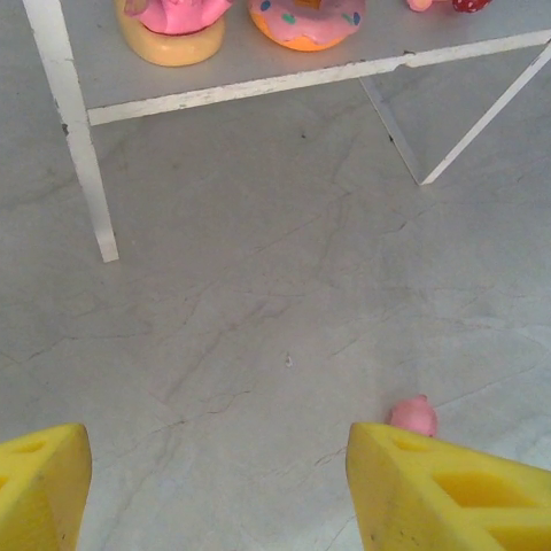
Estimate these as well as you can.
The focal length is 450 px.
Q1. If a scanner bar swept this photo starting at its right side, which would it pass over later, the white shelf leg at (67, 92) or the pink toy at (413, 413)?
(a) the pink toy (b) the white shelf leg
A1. b

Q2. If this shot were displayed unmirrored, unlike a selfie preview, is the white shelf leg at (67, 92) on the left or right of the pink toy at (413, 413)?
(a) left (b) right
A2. a

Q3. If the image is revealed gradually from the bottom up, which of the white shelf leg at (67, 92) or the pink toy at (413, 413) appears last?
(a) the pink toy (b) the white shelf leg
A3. b

